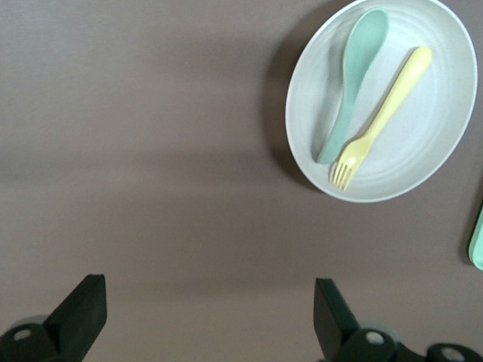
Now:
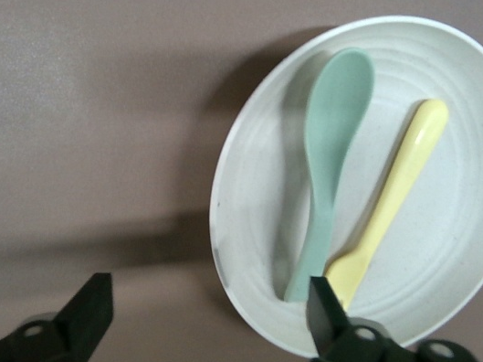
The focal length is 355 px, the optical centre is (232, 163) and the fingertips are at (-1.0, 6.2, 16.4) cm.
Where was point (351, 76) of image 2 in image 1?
[375, 25]
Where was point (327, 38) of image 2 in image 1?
[363, 1]
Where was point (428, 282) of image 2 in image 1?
[406, 167]
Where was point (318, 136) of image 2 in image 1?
[350, 61]
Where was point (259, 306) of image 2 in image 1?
[304, 162]
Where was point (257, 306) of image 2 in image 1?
[304, 161]
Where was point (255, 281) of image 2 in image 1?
[302, 146]
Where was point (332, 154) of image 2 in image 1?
[358, 72]
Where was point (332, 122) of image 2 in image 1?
[360, 53]
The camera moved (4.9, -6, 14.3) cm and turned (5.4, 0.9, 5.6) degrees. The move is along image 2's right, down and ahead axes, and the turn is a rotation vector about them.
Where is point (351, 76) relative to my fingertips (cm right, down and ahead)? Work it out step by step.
Same point in image 1: (375, 25)
Lens distortion: small, but the shift is too small to rely on once the turn is undone
Depth by eye ≈ 18.2 cm
Right of the camera = (x - centre x) × depth / focal length = (351 - 232) × 18.2 / 355 = 6.1 cm
Down from the camera = (y - centre y) × depth / focal length = (76 - 163) × 18.2 / 355 = -4.5 cm
From the fingertips = (right, down, depth) - fingertips = (6.1, -4.5, 18.2) - (-1.0, 6.2, 16.4) = (7.1, -10.7, 1.8) cm
If I closed now, would that point be between the fingertips? no
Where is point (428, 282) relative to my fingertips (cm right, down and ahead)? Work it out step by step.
Same point in image 1: (406, 167)
Lens distortion: small
Without the rotation = (406, 167) rotated by (-5.4, -0.9, -5.6) degrees = (401, 184)
Disparity in y = 184 - 282 = -98 px
Pixels from centre = 184 - 163 = 21 px
Depth = (focal length × move down - pixels from centre × move ahead) / disparity = (355 × (-6) - 21 × 14.3) / (-98) = (-2130 - 300.3) / (-98) = -2430.3 / (-98) = 24.8 cm
Right of the camera = (x - centre x) × depth / focal length = (428 - 232) × 24.8 / 355 = 13.7 cm
Down from the camera = (y - centre y) × depth / focal length = (282 - 163) × 24.8 / 355 = 8.3 cm
From the fingertips = (right, down, depth) - fingertips = (13.7, 8.3, 24.8) - (-1.0, 6.2, 16.4) = (14.7, 2.1, 8.4) cm
If I closed now, would that point be between the fingertips? no
